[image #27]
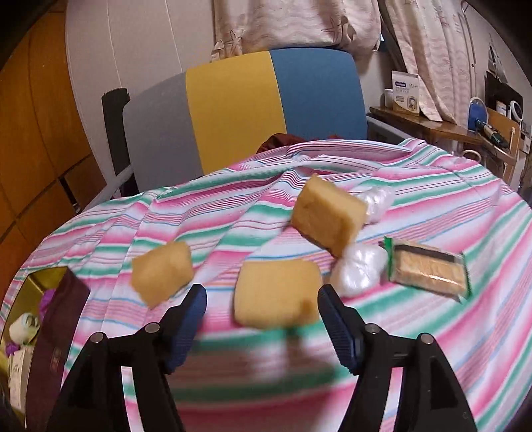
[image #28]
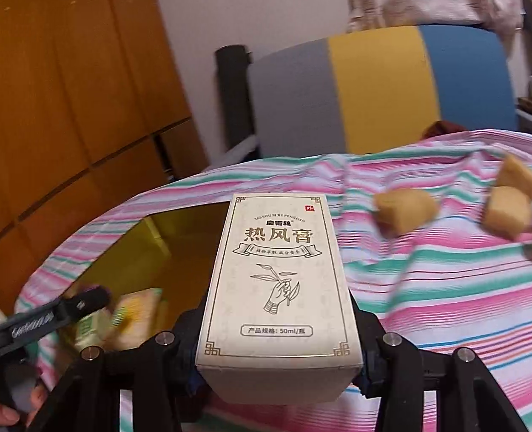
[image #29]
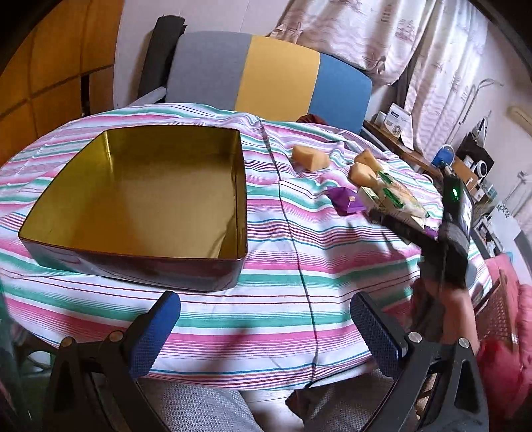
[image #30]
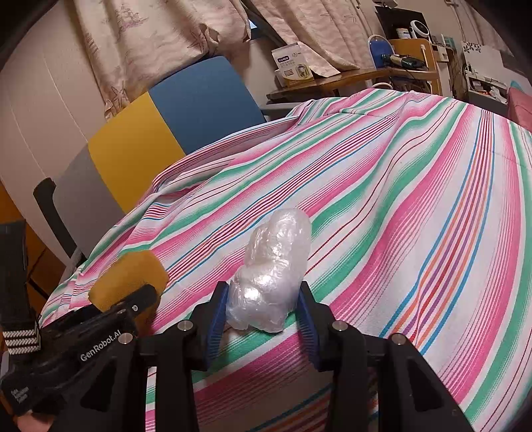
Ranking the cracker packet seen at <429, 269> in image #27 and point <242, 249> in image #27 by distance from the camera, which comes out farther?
point <242, 249> in image #27
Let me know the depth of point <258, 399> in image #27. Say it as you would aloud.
eleven centimetres
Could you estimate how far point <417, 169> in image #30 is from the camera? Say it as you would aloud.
fourteen centimetres
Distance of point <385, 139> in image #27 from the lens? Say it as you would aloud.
sixty-three centimetres
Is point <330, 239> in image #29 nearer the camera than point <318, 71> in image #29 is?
yes
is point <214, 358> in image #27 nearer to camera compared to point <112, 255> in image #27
yes
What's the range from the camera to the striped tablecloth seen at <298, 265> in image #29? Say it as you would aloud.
twenty-two centimetres
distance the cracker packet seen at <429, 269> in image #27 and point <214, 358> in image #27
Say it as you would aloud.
twenty-one centimetres
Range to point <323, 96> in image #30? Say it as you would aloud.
sixty-four centimetres
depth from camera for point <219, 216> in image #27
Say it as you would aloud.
twenty-nine centimetres
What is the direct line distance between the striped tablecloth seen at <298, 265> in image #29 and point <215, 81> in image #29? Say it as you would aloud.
one hundred centimetres
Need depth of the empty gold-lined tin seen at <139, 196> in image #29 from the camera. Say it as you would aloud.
twenty-five centimetres
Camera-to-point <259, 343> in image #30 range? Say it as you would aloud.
eleven centimetres
